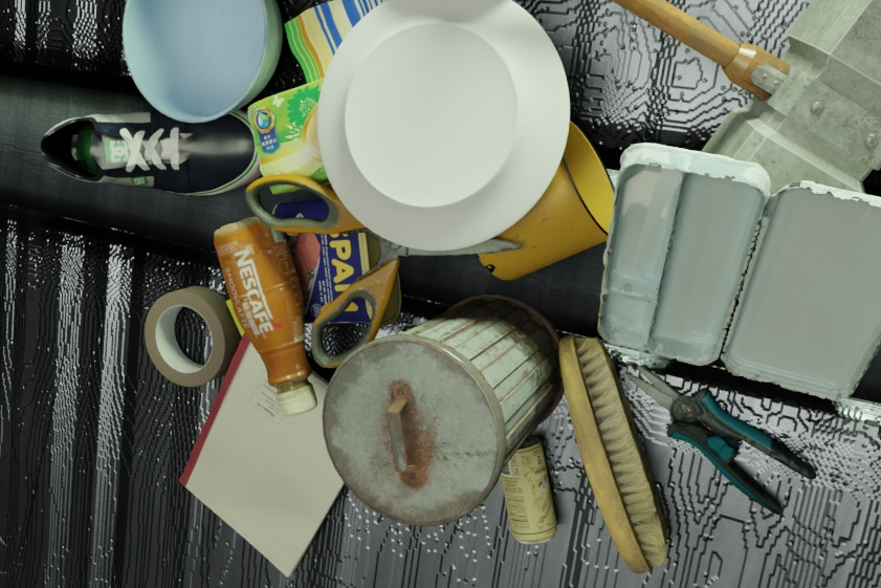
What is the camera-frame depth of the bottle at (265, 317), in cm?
80.3
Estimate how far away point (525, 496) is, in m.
0.773
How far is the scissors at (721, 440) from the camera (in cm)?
72.8
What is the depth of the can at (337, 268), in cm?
83.3
